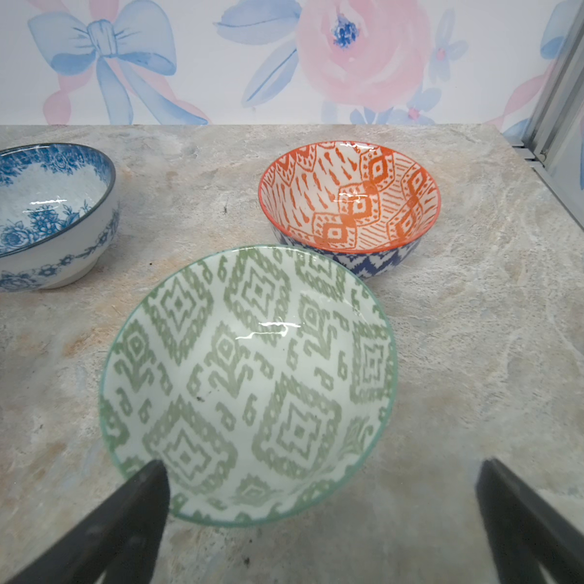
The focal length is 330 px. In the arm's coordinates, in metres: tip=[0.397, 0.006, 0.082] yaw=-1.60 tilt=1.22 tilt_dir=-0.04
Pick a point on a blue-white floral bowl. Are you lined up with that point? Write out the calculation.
Blue-white floral bowl: at (9, 224)
Going straight down, the gripper lands at: (319, 494)
Error right in the image ≈ -0.226 m
Error up in the image ≈ 0.175 m
Image right, in the arm's axes = (cos(yaw), sin(yaw)) = (cos(-1.60), sin(-1.60)) = (-0.029, -1.000)
Image up, in the arm's axes = (-sin(yaw), cos(yaw)) = (1.000, -0.029)
Move = error right × image right + error up × image up = -0.226 × (-0.029, -1.000) + 0.175 × (1.000, -0.029) = (0.182, 0.221) m
Target = tip + move = (0.397, 0.006) + (0.182, 0.221) = (0.579, 0.227) m
Length of the move = √(0.182² + 0.221²) = 0.286 m
Lined up (within 0.02 m)? 0.286 ≥ 0.02, so no
